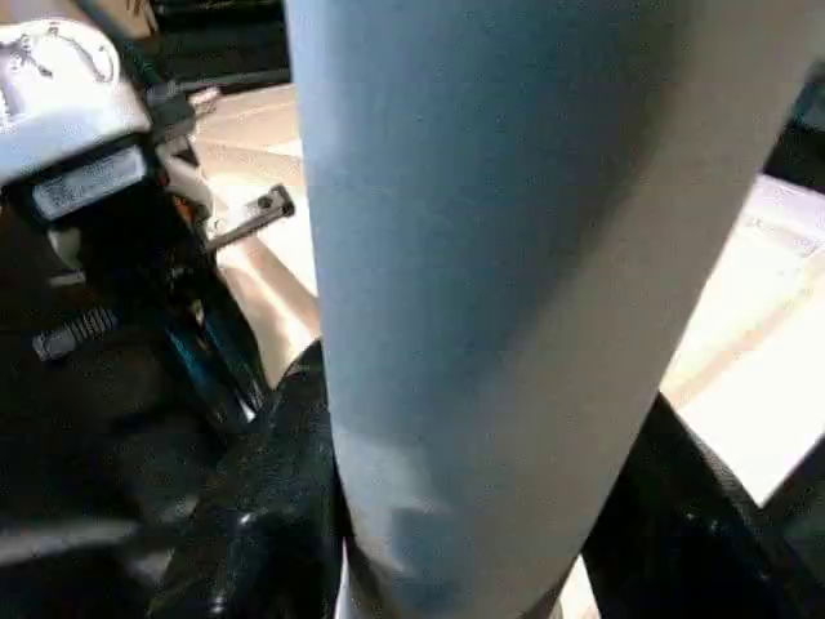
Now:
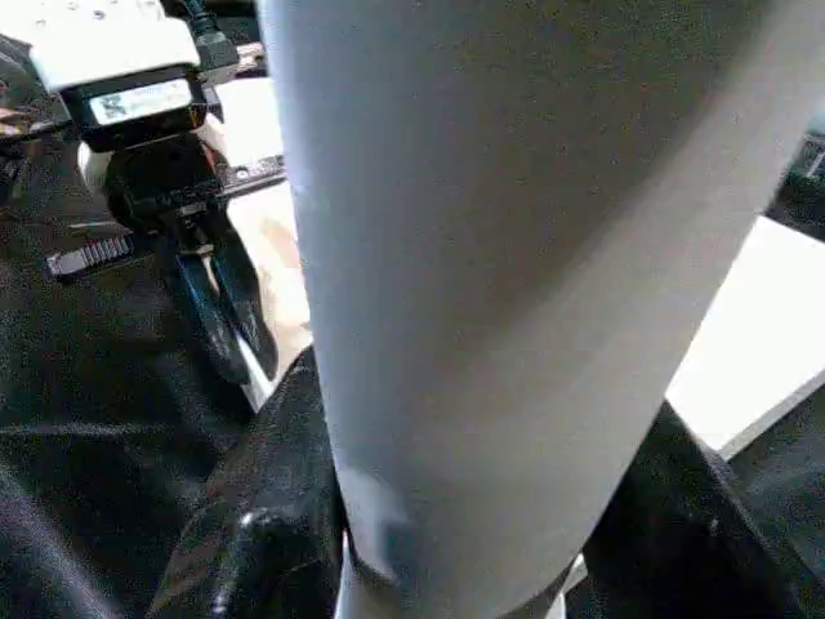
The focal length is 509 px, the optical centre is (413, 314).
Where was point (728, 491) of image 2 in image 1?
on the gripper
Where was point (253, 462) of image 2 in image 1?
on the gripper
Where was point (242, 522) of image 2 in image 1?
on the gripper
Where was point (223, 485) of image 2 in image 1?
on the gripper
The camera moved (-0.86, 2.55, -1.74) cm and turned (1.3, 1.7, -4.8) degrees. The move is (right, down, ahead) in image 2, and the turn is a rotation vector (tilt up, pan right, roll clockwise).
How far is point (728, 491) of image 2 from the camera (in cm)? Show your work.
In image 1: it moves with the camera, so can't triangulate
Estimated depth ≈ 6.3 cm
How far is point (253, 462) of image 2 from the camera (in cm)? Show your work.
In image 1: it moves with the camera, so can't triangulate
Estimated depth ≈ 6.2 cm
